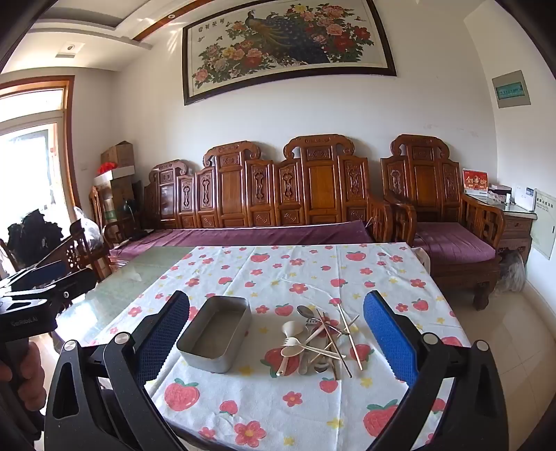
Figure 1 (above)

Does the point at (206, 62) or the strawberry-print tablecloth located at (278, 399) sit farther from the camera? the point at (206, 62)
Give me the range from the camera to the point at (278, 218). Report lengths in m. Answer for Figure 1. 1.60 m
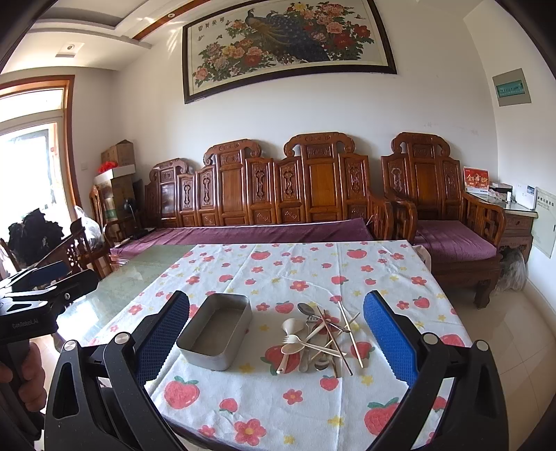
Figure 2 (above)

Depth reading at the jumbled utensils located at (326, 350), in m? 0.39 m
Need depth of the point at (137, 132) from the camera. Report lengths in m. 1.79 m
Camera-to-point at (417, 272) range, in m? 0.59 m
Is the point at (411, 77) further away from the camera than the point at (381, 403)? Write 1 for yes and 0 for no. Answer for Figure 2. 1
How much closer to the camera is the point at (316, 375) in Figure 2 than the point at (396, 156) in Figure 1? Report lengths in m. 0.97 m
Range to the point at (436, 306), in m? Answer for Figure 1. 0.44 m
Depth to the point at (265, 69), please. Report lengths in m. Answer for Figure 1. 1.33 m
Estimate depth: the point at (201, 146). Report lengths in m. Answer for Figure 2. 1.70 m
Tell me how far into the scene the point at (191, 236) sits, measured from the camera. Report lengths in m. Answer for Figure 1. 1.58 m
